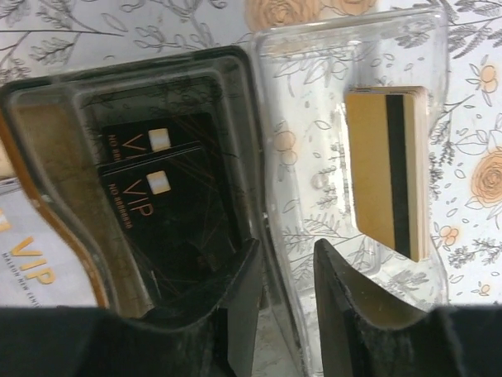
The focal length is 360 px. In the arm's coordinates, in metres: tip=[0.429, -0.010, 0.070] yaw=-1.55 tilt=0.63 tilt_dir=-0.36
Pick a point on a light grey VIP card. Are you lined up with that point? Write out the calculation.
Light grey VIP card: pixel (11, 264)
Spot straight below the gripper: (259, 203)
Gap right in the picture ≈ -0.128 m
Gap up in the picture ≈ -0.019 m
Picture right, in the arm's axes = (cos(yaw), sin(yaw)) = (cos(-1.55), sin(-1.55)) = (0.021, -1.000)
Picture up, in the arm's axes = (-sin(yaw), cos(yaw)) = (1.000, 0.021)
Move = gap right × picture right + gap up × picture up = -0.128 × (0.021, -1.000) + (-0.019) × (1.000, 0.021) = (-0.022, 0.128) m
Target = tip + move = (0.429, -0.010) + (-0.022, 0.128) = (0.407, 0.118) m
Distance to move = √((-0.022)² + 0.128²) = 0.130 m
Lined up (within 0.02 m)? 0.130 ≥ 0.02, so no
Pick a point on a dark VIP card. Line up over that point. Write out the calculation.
Dark VIP card: pixel (163, 192)
Spot straight below the gripper: (259, 203)
Gap right in the picture ≈ -0.052 m
Gap up in the picture ≈ 0.013 m
Picture right, in the arm's axes = (cos(yaw), sin(yaw)) = (cos(-1.55), sin(-1.55)) = (0.021, -1.000)
Picture up, in the arm's axes = (-sin(yaw), cos(yaw)) = (1.000, 0.021)
Move = gap right × picture right + gap up × picture up = -0.052 × (0.021, -1.000) + 0.013 × (1.000, 0.021) = (0.012, 0.052) m
Target = tip + move = (0.429, -0.010) + (0.012, 0.052) = (0.441, 0.042) m
Distance to move = √(0.012² + 0.052²) = 0.053 m
Lined up already (within 0.02 m)? 0.053 ≥ 0.02, so no
